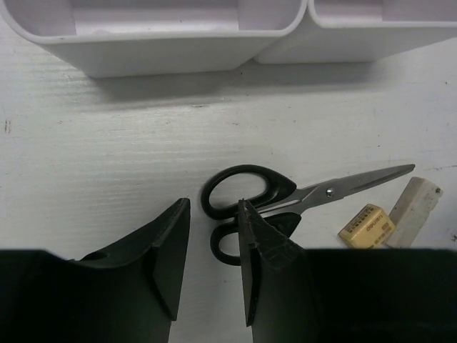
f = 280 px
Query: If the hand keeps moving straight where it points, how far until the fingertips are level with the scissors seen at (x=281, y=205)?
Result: about 0.018 m
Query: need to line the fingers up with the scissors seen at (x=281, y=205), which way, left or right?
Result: right
